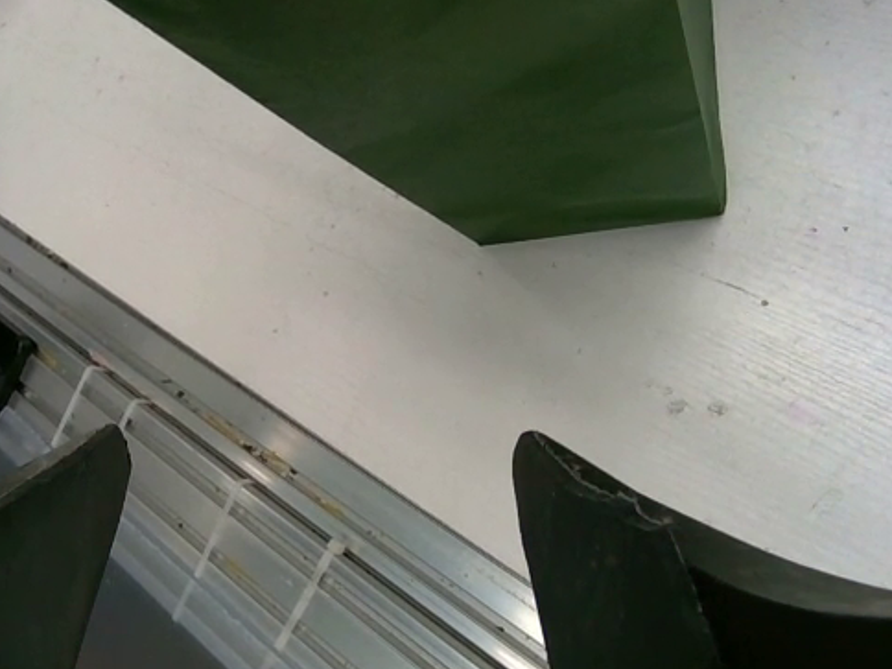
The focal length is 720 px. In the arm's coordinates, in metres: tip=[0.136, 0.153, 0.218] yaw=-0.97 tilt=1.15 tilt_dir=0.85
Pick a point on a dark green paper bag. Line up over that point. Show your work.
Dark green paper bag: pixel (505, 63)
Where the gripper would land: (558, 482)
Gap right in the image ~ 0.031 m, ignoring height (the point only appears left of the landing spot because of the viewpoint)
Gap up in the image ~ 0.102 m
Image right, in the arm's axes = (cos(yaw), sin(yaw)) = (cos(-0.97), sin(-0.97)) = (0.565, -0.825)
Image up, in the arm's axes = (-sin(yaw), cos(yaw)) = (0.825, 0.565)
Move = gap right * image right + gap up * image up = 0.031 * (0.565, -0.825) + 0.102 * (0.825, 0.565) = (0.102, 0.032) m
New position = tip + move = (0.136, 0.153) + (0.102, 0.032) = (0.238, 0.185) m
Length of the move = sqrt(0.102**2 + 0.032**2) = 0.107 m
Lined up to begin with (within 0.02 m)? 0.107 >= 0.02, so no
